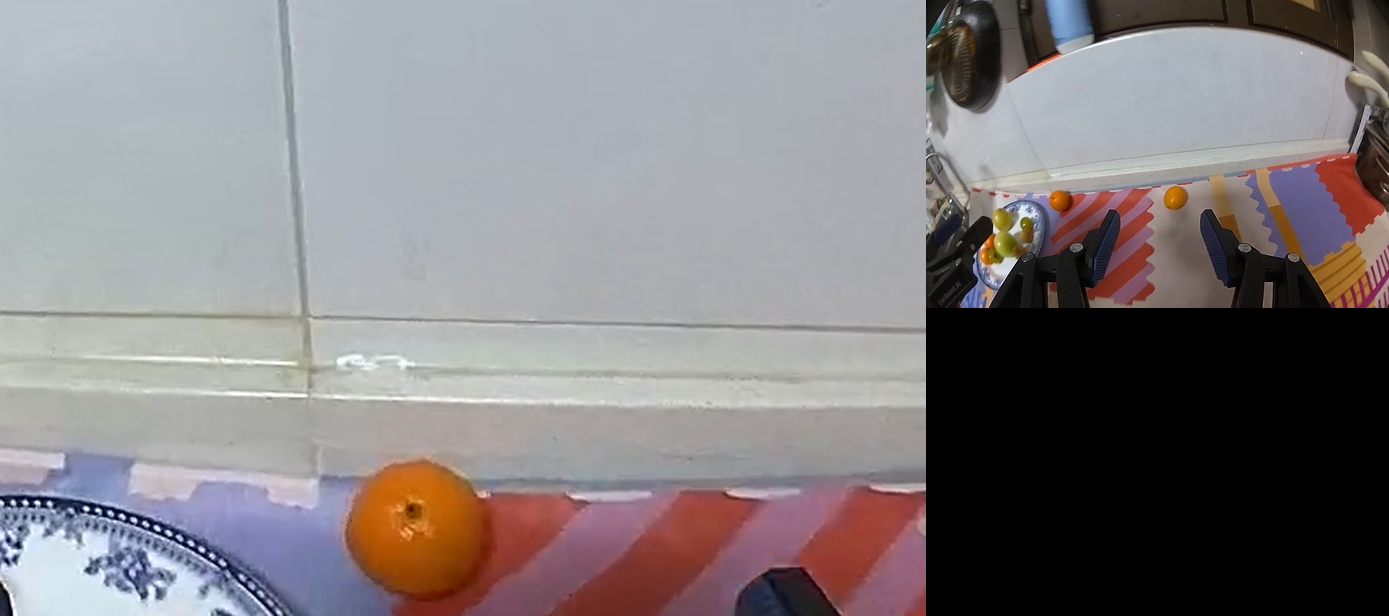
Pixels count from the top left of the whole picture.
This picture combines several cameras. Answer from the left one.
- the round orange at column 417, row 529 depth estimate: 27.7 cm
- the round orange at column 417, row 529 breadth: 4.3 cm
